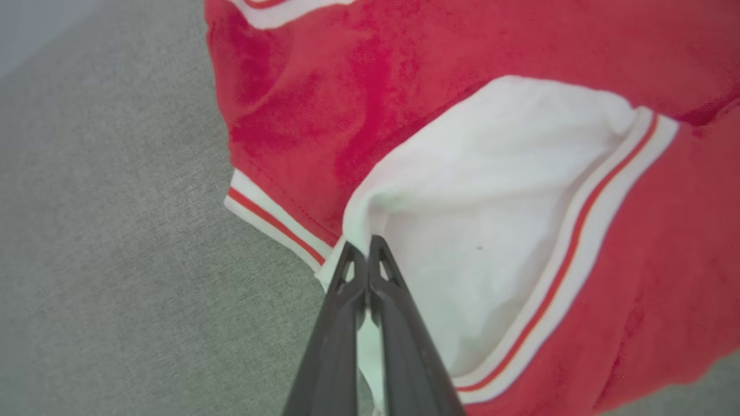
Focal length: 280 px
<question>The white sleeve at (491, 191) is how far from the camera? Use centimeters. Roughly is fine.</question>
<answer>13 centimeters</answer>
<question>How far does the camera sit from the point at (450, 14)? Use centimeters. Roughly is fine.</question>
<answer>15 centimeters</answer>
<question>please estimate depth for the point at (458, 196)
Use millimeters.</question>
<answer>131 millimeters</answer>
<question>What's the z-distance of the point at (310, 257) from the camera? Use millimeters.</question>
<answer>141 millimeters</answer>
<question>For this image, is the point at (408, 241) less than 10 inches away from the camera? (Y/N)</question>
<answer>Y</answer>
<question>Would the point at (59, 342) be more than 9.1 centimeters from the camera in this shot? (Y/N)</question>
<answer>Y</answer>
